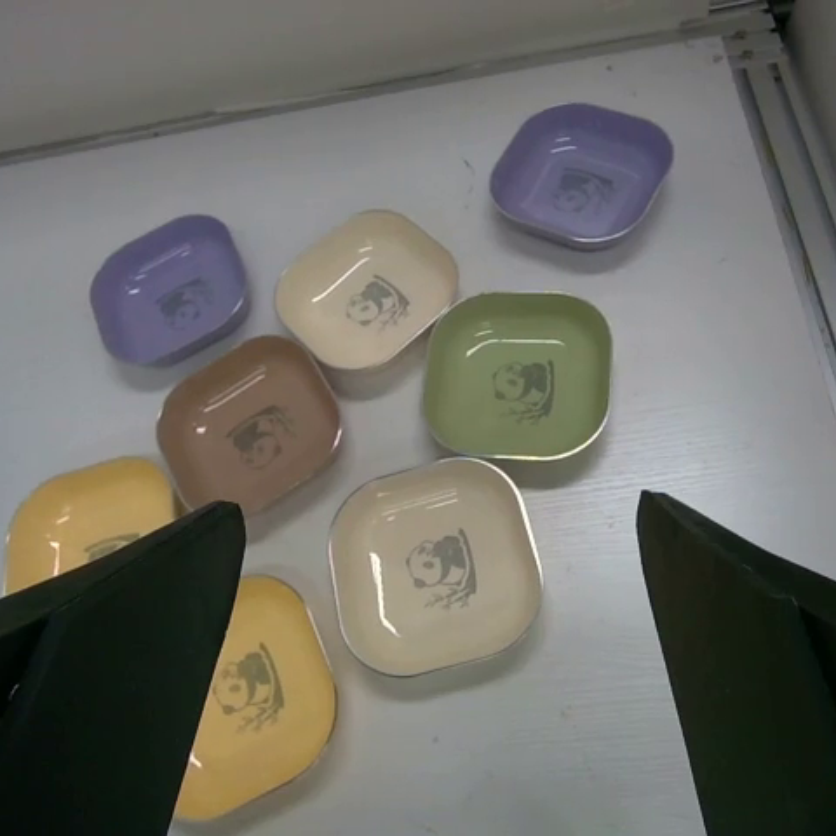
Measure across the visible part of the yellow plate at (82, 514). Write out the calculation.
Actual span ≈ 13.3 cm
Edge pixels: (6, 549), (165, 478)
Apparent span = √((165 − 6)² + (549 − 478)²) = 174 px
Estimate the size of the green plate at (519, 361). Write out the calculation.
Actual span ≈ 14.4 cm
Edge pixels: (425, 376), (610, 376)
Apparent span = 610 − 425 = 185 px
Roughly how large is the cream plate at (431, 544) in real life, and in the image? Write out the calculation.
Actual span ≈ 14.7 cm
Edge pixels: (337, 592), (532, 540)
Apparent span = √((532 − 337)² + (592 − 540)²) = 202 px
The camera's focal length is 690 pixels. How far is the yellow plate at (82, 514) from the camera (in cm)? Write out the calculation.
Distance = focal length × actual span ÷ apparent span = 690 × 13.3 ÷ 174 = 52.7 cm
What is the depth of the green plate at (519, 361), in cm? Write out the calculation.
Distance = focal length × actual span ÷ apparent span = 690 × 14.4 ÷ 185 = 53.7 cm
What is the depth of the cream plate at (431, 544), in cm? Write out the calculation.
Distance = focal length × actual span ÷ apparent span = 690 × 14.7 ÷ 202 = 50.2 cm
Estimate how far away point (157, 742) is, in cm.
10.7
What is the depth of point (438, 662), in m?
0.47
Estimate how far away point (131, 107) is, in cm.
76.8
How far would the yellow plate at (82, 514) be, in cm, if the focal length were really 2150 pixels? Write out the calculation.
Distance = focal length × actual span ÷ apparent span = 2150 × 13.3 ÷ 174 = 164.3 cm
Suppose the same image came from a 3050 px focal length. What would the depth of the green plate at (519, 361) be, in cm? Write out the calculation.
Distance = focal length × actual span ÷ apparent span = 3050 × 14.4 ÷ 185 = 237.4 cm
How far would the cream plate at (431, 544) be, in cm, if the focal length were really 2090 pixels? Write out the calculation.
Distance = focal length × actual span ÷ apparent span = 2090 × 14.7 ÷ 202 = 152.1 cm
